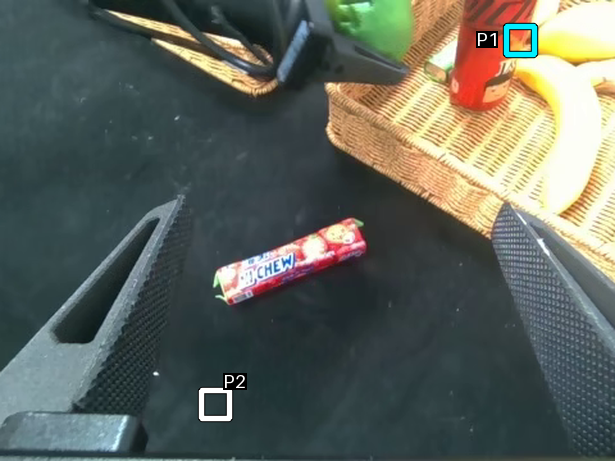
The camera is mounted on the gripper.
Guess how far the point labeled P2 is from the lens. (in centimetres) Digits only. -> 31.7
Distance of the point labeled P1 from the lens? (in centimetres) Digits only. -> 35.0
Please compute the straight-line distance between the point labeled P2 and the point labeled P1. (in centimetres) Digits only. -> 38.8
